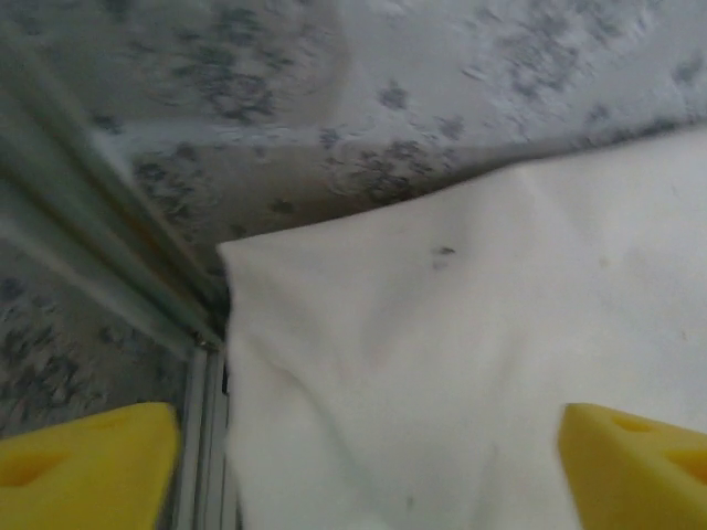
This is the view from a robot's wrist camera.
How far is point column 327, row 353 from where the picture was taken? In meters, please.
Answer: ~0.189 m
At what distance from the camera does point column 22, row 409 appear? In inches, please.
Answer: ~6.5 in
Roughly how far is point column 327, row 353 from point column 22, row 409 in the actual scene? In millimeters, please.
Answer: ~119 mm
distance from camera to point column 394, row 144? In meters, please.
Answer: ~0.190 m
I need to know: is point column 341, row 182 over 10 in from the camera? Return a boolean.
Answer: False
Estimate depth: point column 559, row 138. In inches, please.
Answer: ~7.6 in
